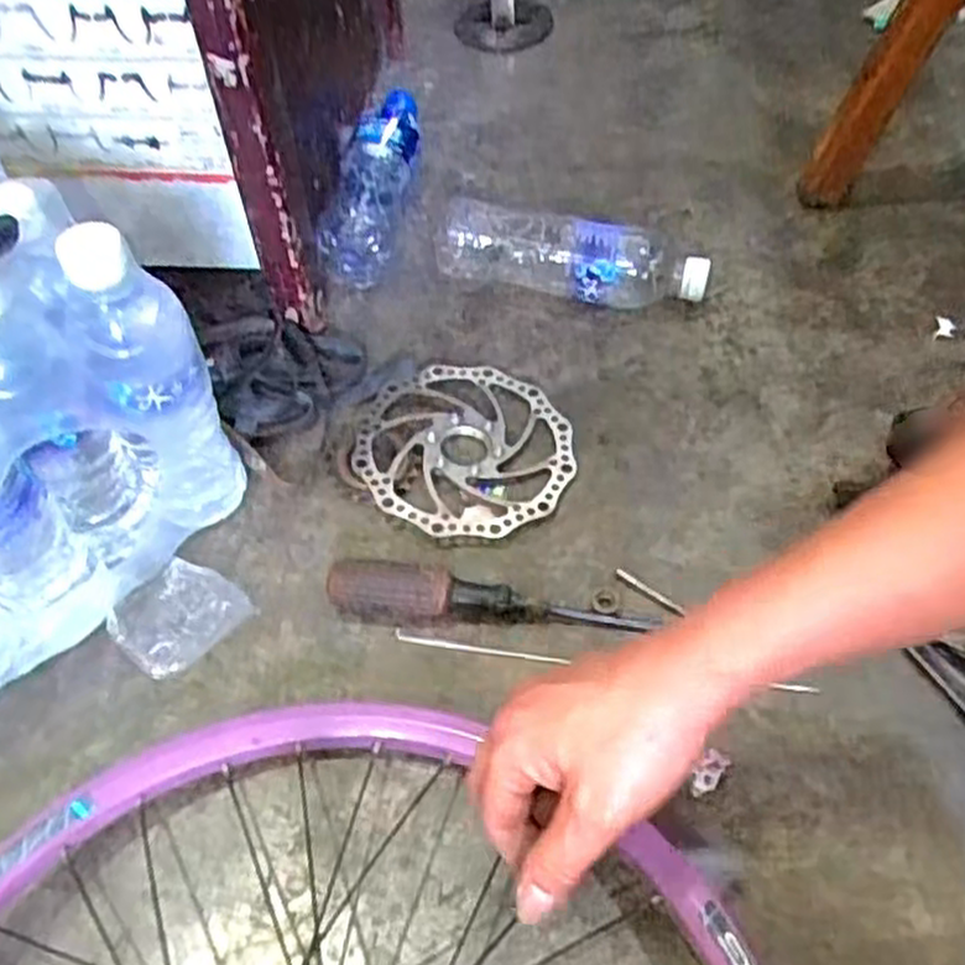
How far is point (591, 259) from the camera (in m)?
0.69
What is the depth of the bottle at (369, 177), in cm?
78.7
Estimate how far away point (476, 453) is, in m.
0.63
